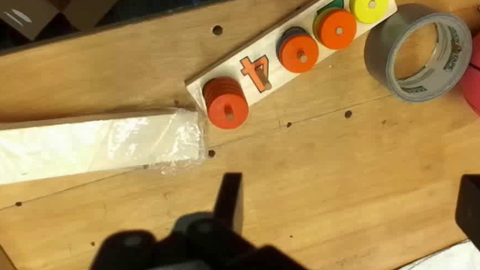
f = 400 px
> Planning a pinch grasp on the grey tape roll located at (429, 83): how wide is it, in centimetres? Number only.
9.9
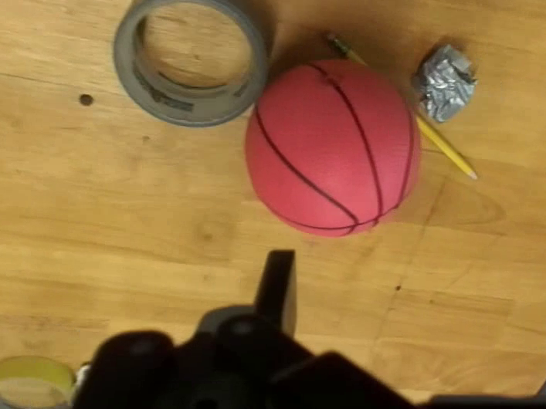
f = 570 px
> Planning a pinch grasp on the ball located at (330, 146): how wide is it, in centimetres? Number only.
11.0
